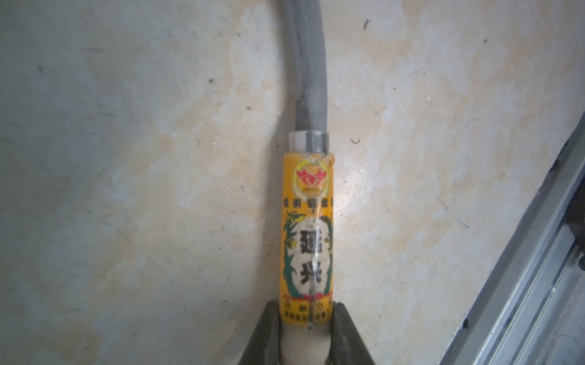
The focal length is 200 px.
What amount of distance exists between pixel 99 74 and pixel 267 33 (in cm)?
5.9

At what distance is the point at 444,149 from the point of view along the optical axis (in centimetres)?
12.0

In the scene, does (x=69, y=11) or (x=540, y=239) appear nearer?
(x=69, y=11)

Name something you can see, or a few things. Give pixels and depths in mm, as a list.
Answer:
- small sickle (305, 221): 75 mm

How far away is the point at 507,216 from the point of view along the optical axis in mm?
145

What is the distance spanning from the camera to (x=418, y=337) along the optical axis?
0.13m

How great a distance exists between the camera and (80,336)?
0.07 m

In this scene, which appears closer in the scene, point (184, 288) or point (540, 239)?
point (184, 288)

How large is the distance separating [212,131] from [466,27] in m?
0.15

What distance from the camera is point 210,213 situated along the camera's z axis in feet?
0.27

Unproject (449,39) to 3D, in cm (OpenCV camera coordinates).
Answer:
(8.2, -7.9, 11.2)

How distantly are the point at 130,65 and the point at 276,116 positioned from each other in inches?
2.04

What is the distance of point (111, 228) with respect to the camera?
0.236 feet

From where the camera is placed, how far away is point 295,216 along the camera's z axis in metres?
0.07

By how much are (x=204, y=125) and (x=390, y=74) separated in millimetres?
91

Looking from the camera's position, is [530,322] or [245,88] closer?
[245,88]

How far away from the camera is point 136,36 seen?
0.226ft

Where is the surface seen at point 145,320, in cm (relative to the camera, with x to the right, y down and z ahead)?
(-5.9, 4.5, 7.8)
